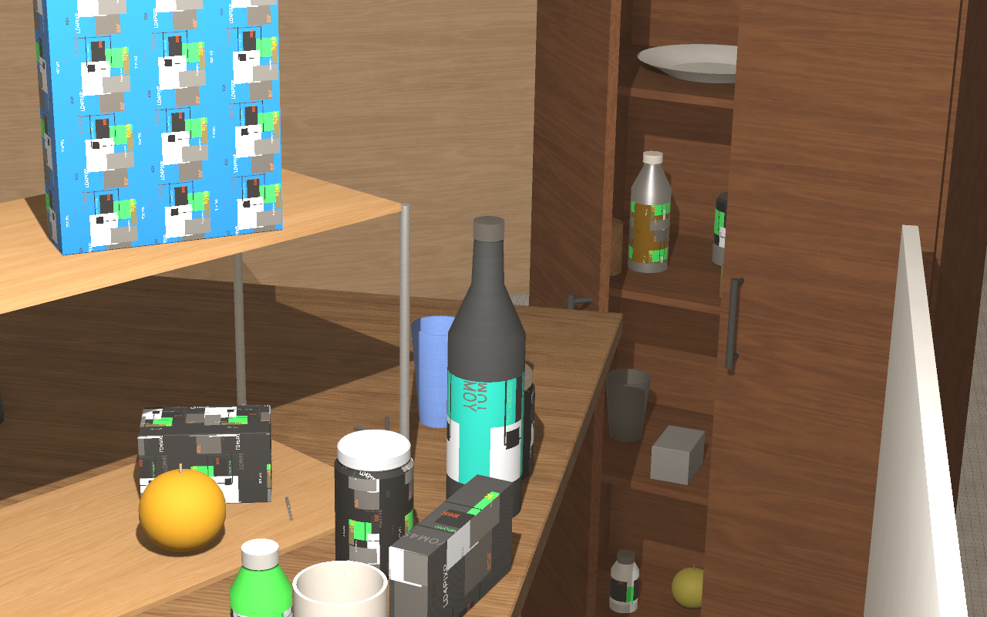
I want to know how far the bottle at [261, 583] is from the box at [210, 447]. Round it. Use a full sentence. The distance of the bottle at [261, 583] from the box at [210, 447] is about 0.4 metres.
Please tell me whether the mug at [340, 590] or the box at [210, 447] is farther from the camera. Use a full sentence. As for the mug at [340, 590] and the box at [210, 447], the farther away is the box.
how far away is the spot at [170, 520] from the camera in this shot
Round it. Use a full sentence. In camera coordinates, the spot at [170, 520] has a depth of 1.6 metres.
